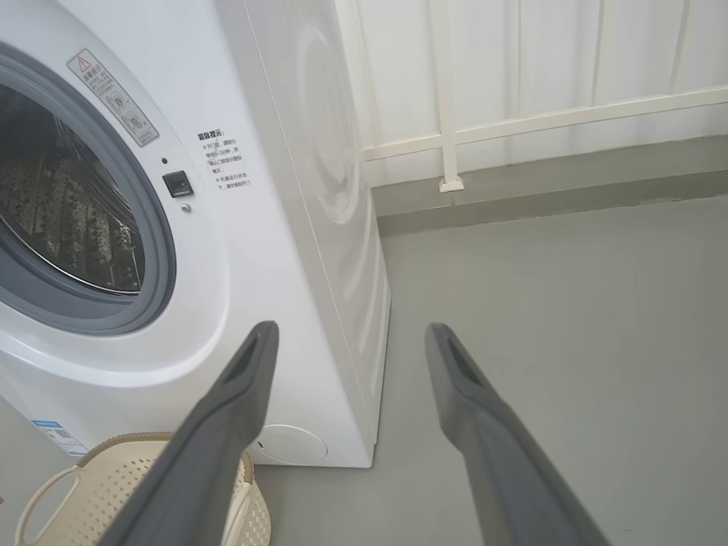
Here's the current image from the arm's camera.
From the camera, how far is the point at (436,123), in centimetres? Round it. 120 centimeters
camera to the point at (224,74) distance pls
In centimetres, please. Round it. 27 centimeters
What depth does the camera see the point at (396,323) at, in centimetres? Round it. 86 centimeters
